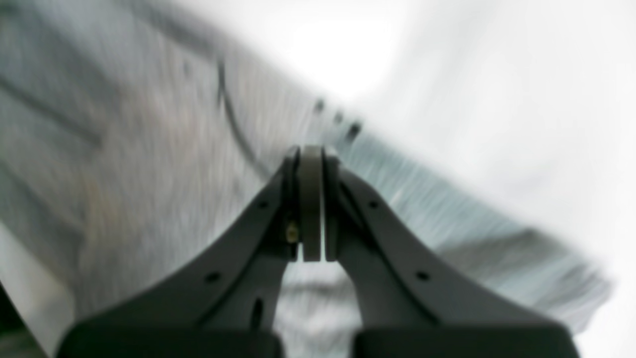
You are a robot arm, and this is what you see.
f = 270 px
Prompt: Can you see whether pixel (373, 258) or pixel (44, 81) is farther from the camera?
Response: pixel (44, 81)

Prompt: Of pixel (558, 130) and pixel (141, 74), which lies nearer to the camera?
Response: pixel (558, 130)

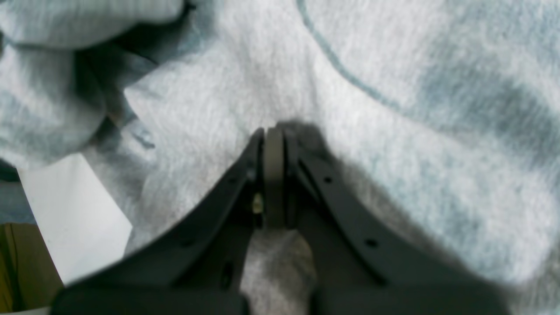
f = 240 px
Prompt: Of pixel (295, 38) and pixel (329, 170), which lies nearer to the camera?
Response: pixel (329, 170)

